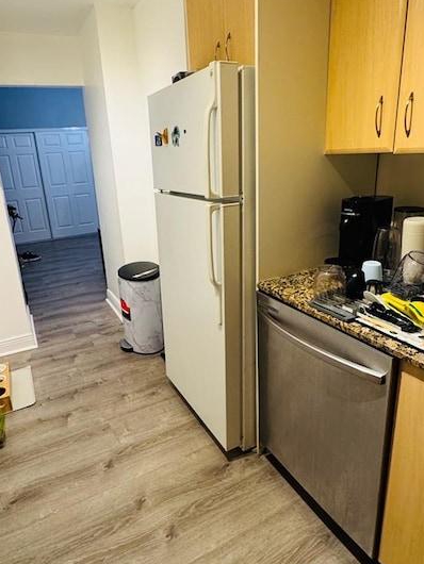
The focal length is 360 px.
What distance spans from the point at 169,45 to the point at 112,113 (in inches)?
28.1

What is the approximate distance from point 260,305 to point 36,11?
2.66 metres

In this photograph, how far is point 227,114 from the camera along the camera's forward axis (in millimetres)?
1313

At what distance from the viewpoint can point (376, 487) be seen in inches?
49.0

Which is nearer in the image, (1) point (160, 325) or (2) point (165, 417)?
(2) point (165, 417)

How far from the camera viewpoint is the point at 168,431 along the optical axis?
6.69ft

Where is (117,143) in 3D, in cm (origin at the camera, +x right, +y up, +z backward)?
(-76, 113, -274)

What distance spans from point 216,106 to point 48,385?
2.13m

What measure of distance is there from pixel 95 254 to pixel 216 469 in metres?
4.35

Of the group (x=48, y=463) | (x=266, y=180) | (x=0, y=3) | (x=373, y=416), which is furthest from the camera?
(x=0, y=3)

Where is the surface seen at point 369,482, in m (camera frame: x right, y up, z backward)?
(0.51, -0.66, -1.27)

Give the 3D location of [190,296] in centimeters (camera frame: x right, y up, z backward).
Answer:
(-12, -6, -181)

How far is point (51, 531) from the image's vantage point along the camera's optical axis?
1526mm

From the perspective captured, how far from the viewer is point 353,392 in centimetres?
124

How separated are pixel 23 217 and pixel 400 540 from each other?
6.51 meters

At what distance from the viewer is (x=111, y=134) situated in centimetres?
270

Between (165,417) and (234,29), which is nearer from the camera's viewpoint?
(234,29)

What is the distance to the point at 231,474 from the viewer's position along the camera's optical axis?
5.85 ft

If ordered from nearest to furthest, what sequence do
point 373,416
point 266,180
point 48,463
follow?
point 373,416, point 266,180, point 48,463

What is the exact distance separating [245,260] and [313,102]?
707 millimetres

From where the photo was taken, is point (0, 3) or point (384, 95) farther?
point (0, 3)

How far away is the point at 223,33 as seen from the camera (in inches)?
62.1

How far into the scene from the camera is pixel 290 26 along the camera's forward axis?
1.31 m
